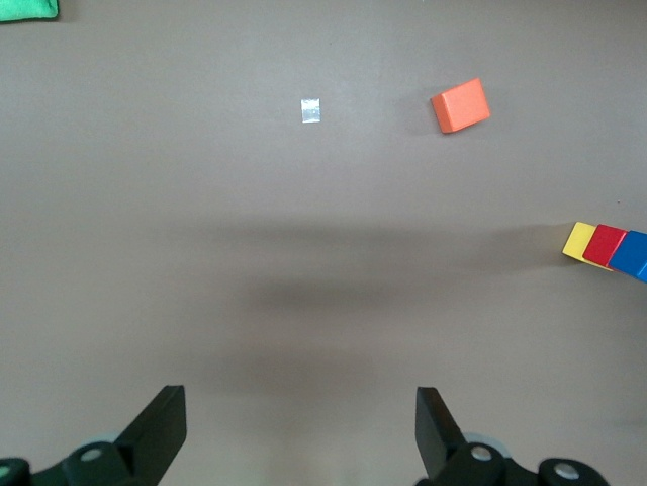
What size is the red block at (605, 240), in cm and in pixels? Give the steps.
Physical size ≈ 4.9 cm
Opposite edges: (594, 262), (613, 227)
Size in pixels = √((613 − 594)² + (262 − 227)²) = 40 px
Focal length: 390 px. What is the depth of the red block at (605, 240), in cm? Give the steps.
Distance = focal length × physical size ÷ size in pixels = 390 × 4.9 ÷ 40 = 47.8 cm
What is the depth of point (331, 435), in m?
0.651
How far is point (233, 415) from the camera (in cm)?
63.9
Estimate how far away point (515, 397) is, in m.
0.633
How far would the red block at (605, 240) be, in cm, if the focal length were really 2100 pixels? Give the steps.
Distance = focal length × physical size ÷ size in pixels = 2100 × 4.9 ÷ 40 = 257.2 cm
